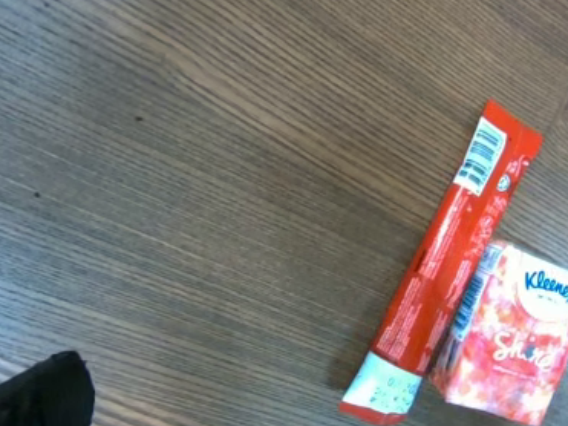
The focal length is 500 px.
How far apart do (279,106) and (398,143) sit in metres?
0.055

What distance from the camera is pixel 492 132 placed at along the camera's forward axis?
216 millimetres

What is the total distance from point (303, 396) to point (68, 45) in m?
0.172

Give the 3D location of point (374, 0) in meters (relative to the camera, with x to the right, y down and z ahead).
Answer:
(0.038, -0.088, 0.201)

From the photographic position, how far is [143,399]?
0.706ft

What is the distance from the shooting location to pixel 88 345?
0.680 ft

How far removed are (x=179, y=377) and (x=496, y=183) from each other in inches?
6.42

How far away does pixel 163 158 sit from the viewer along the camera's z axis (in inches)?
7.83

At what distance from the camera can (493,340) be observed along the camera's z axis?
207mm

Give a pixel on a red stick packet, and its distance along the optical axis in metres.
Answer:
(450,265), 0.217 metres

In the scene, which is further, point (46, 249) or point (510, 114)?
point (510, 114)

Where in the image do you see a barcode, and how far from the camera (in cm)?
[478,161], 21.4 cm

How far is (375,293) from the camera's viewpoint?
0.224 metres

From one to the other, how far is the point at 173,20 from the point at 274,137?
5.8 cm

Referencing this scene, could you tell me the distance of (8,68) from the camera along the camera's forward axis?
18.5 centimetres

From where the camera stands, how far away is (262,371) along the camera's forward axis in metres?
0.221

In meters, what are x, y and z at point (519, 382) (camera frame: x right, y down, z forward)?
(0.105, 0.076, 0.212)
